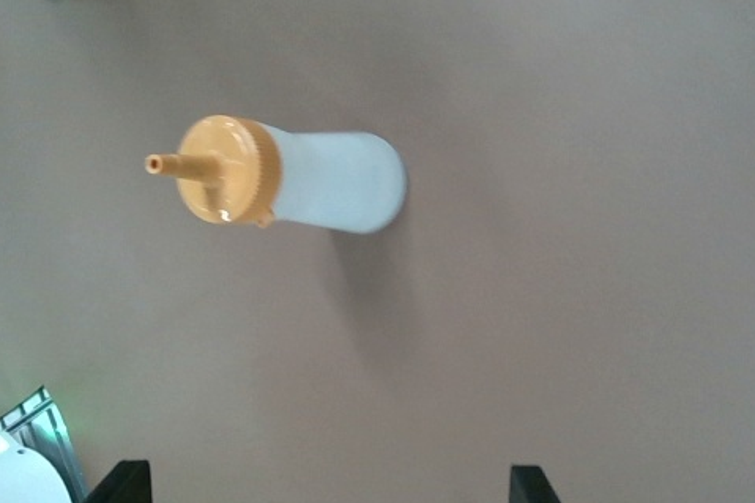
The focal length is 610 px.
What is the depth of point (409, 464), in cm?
42.8
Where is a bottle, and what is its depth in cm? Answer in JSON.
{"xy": [240, 169], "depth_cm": 28.9}
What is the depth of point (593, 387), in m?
0.369
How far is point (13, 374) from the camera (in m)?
0.636
